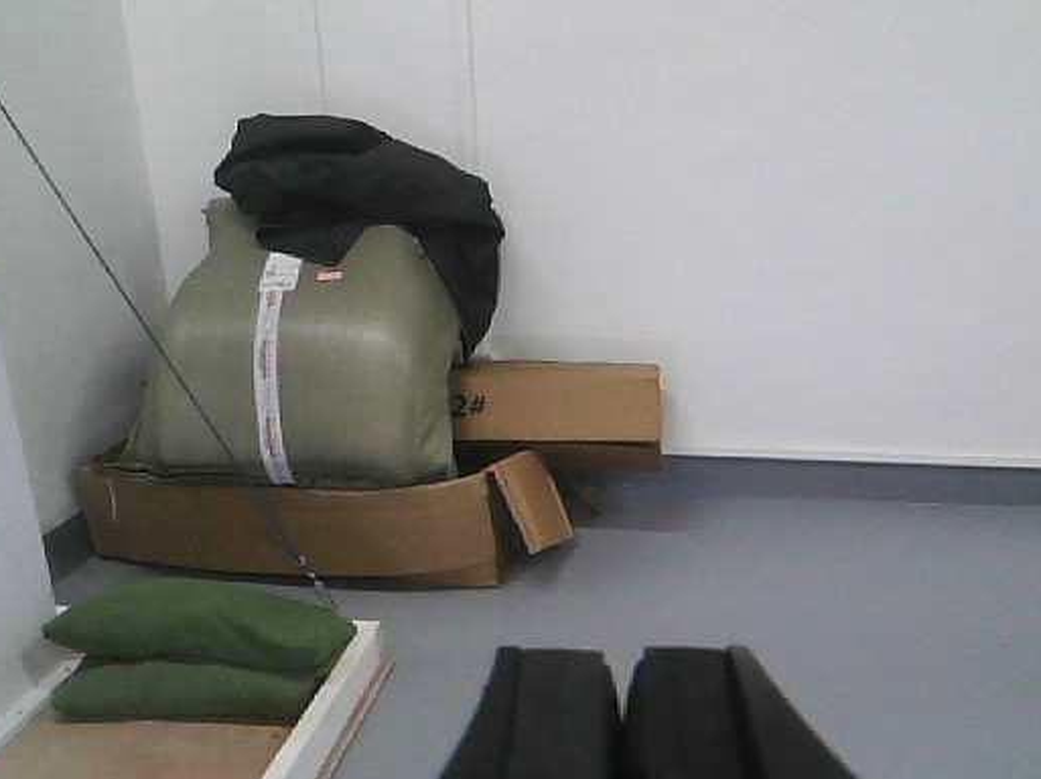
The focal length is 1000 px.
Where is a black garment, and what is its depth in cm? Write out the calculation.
Pixel: (319, 177)
Edges: (231, 140), (498, 277)
Apparent size = √((498 − 231)² + (277 − 140)²) = 300 px
True size ≈ 61.0 cm
Depth = focal length × true size / apparent size = 1000 × 61.0 / 300 = 203.3 cm
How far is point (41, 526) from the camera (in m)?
2.06
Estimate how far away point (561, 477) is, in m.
2.45
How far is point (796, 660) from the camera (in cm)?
179.9
